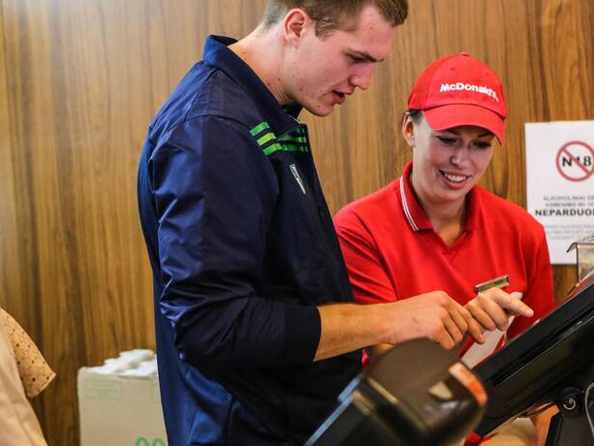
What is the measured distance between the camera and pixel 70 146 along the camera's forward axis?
13.0ft

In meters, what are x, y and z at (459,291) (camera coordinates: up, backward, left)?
(-0.16, -2.52, -0.37)

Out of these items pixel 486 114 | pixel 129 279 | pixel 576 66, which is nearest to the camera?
pixel 486 114

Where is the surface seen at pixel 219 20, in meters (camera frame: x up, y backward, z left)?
(0.69, -3.70, 0.27)

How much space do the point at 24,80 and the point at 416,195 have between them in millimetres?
1969

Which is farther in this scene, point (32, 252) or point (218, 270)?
point (32, 252)

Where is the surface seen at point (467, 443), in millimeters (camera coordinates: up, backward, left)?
(-449, -2237, -347)

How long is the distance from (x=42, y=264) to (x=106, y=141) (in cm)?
54

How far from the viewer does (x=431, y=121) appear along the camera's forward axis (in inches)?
100

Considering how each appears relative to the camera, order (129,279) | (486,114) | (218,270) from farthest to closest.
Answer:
1. (129,279)
2. (486,114)
3. (218,270)

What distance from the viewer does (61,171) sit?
13.1 ft

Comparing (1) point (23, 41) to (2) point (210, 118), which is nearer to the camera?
(2) point (210, 118)

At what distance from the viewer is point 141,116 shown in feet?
12.6

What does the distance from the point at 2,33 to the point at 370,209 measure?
2031mm

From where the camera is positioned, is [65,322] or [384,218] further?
[65,322]

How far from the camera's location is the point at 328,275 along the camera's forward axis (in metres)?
1.98

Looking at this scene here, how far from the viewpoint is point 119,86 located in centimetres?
387

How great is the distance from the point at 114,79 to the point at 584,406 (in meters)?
2.49

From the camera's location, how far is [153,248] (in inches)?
78.0

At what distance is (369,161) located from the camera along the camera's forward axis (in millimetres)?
3590

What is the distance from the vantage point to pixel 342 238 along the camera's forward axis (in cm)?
256

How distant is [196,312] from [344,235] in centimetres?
85

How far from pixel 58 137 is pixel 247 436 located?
233cm
